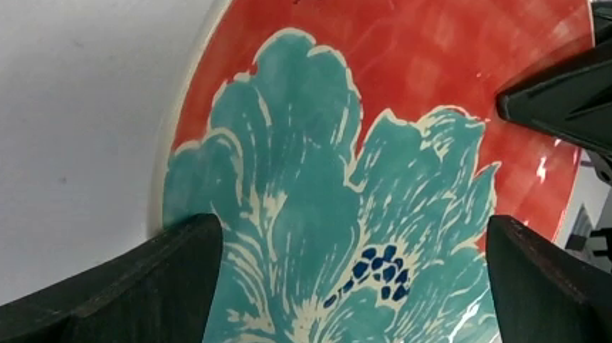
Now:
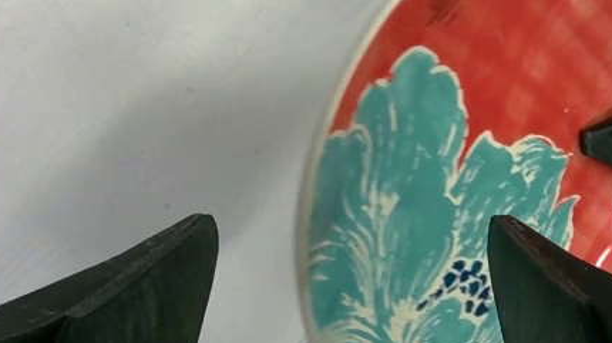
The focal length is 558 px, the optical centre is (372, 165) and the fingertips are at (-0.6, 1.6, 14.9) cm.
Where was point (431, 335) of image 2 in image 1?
[344, 329]
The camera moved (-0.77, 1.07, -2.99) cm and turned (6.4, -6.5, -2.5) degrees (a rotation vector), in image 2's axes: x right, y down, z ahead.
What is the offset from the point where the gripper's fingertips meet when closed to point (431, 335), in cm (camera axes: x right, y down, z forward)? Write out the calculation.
Match in image 1: (344, 329)
Lens distortion: small
Without the rotation = (344, 329) rotated by (-6.4, 6.5, 2.5) degrees = (399, 399)
Disparity in y = 399 - 335 = 64 px
Pixels from centre = 399 - 165 = 234 px
Depth = (focal length * move down - pixels from centre * move ahead) / disparity = (558 * 1.07 - 234 * (-2.99)) / 64 = (597.06 - (-699.66)) / 64 = 1296.72 / 64 = 20.3 cm
Right of the camera = (x - centre x) * depth / focal length = (431 - 372) * 20.3 / 558 = 2.1 cm
Down from the camera = (y - centre y) * depth / focal length = (335 - 165) * 20.3 / 558 = 6.2 cm
Offset = (right, down, depth) - fingertips = (2.1, 6.2, 20.3) - (-0.6, 1.6, 14.9) = (2.7, 4.6, 5.4) cm
Would closing now pinch that exact spot? no
